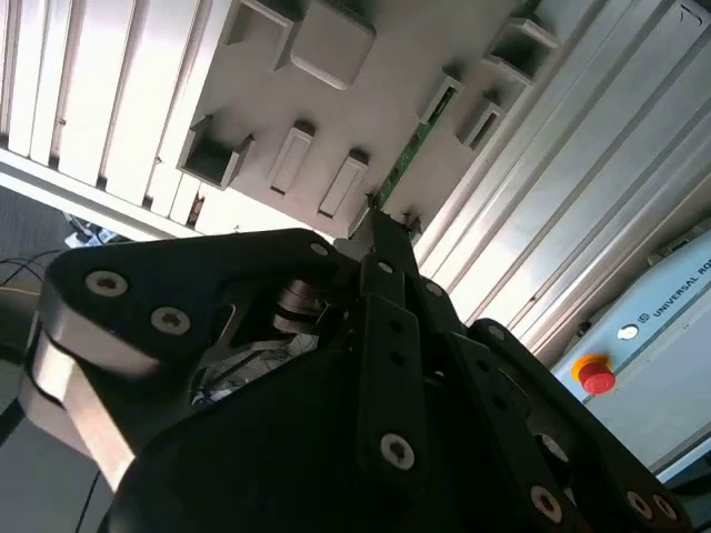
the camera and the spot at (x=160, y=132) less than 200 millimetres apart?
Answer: No.
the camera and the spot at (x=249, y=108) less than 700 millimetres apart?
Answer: Yes.
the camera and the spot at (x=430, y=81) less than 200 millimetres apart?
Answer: No.
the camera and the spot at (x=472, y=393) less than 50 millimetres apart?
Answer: No.
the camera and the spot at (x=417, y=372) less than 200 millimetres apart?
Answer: Yes.
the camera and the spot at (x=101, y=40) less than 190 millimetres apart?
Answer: No.
